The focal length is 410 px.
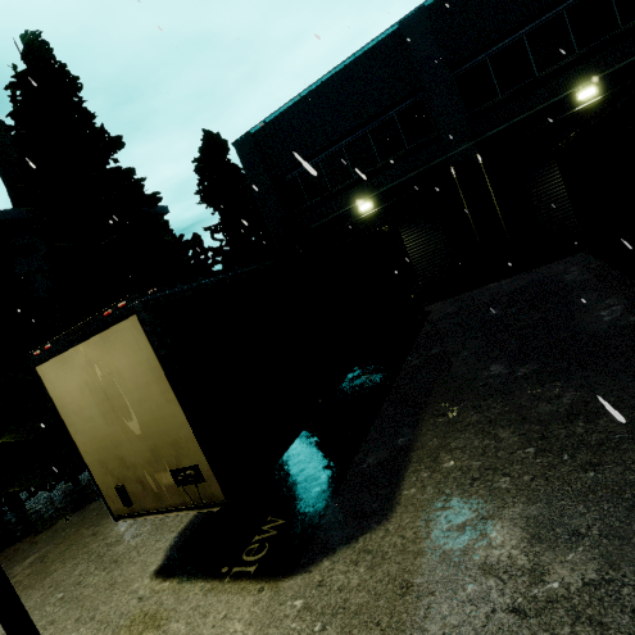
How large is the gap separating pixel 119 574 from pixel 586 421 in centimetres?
707

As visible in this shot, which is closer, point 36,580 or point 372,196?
point 36,580

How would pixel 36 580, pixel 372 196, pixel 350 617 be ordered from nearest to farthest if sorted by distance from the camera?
pixel 350 617, pixel 36 580, pixel 372 196

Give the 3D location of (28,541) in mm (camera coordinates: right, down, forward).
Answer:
(-7037, 5473, 8990)

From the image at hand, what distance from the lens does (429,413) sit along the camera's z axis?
24.3 ft

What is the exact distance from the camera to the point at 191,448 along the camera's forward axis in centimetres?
433

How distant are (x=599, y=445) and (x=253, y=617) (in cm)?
427

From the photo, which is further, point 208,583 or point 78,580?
point 78,580

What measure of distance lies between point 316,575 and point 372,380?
6559mm

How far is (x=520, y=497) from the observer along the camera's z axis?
4.47 metres

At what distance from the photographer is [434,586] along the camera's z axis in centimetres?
370

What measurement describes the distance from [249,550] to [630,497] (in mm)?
4311

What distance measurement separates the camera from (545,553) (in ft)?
12.0

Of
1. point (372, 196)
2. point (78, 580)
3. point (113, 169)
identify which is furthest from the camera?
point (372, 196)

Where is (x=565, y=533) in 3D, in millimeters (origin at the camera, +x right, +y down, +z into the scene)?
(2217, 1975, 3803)

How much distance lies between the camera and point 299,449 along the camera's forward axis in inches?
318

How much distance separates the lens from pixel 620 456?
179 inches

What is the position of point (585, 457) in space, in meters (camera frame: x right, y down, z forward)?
(2.93, 1.58, 4.73)

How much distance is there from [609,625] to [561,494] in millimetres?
1505

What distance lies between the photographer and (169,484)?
4.61 m

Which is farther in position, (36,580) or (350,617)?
(36,580)

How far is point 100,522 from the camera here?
8395 mm

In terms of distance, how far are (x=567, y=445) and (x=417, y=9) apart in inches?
639
